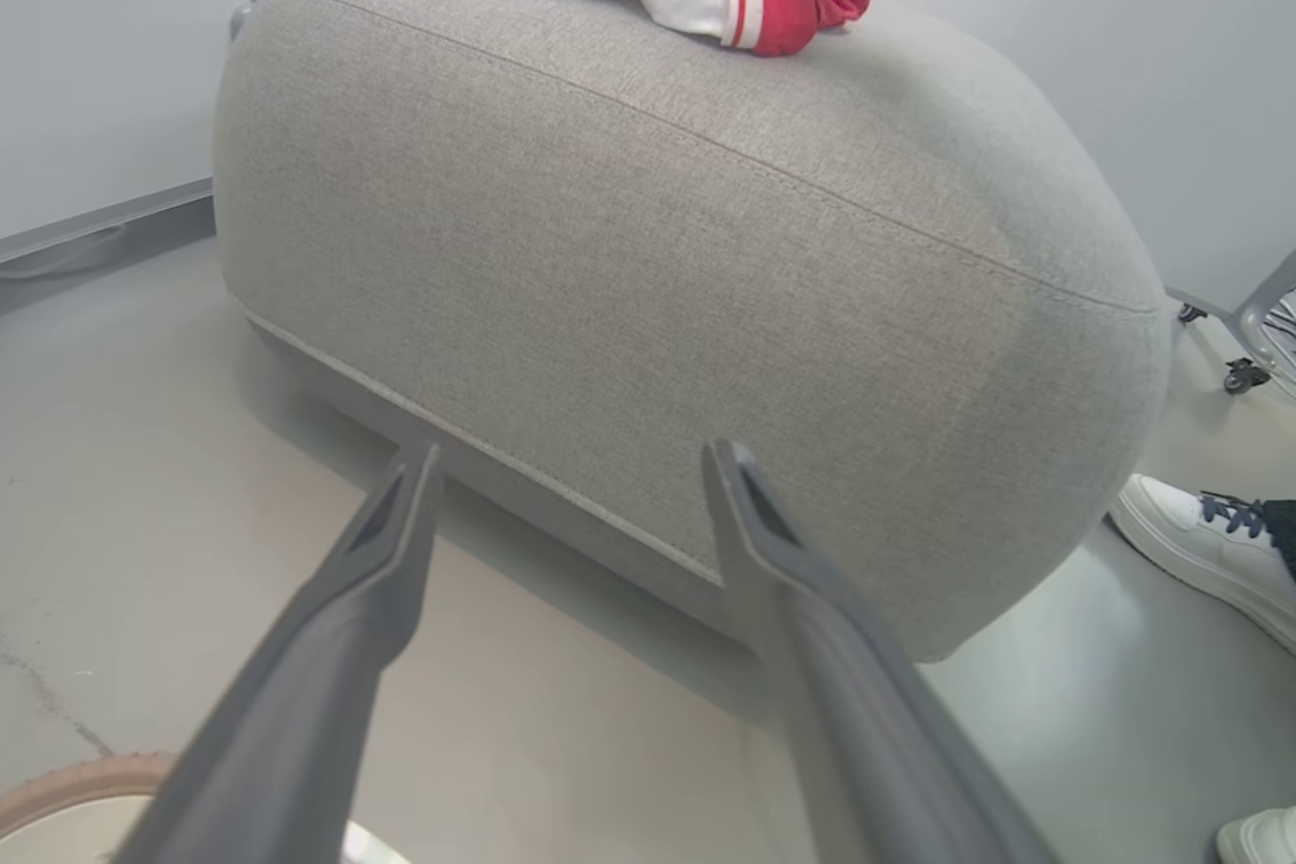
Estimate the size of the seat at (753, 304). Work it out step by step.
True size ≈ 51.8 cm
Opposite edges: (215, 200), (1165, 385)
Size in pixels = √((1165 - 215)² + (385 - 200)²) = 968 px
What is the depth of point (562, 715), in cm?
40.1
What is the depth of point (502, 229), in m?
0.32
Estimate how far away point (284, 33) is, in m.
0.35
